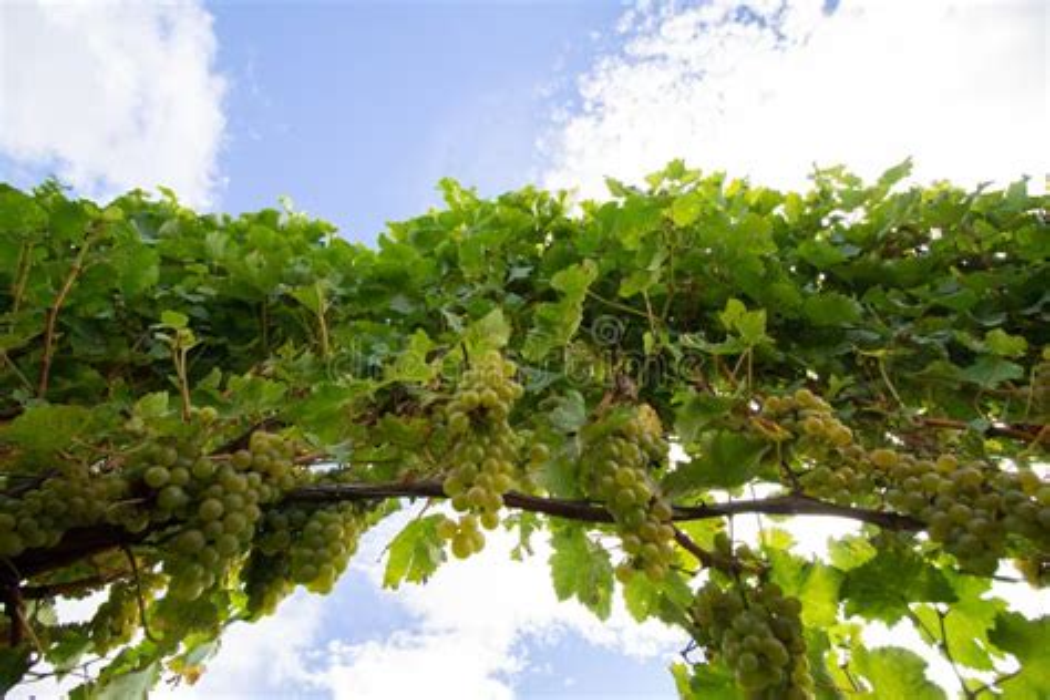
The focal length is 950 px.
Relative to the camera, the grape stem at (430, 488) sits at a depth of 37.1 inches.
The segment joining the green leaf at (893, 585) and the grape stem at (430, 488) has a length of 18.4 inches.
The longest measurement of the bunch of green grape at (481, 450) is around 7.8 inches.
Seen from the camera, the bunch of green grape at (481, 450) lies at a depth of 35.5 inches.
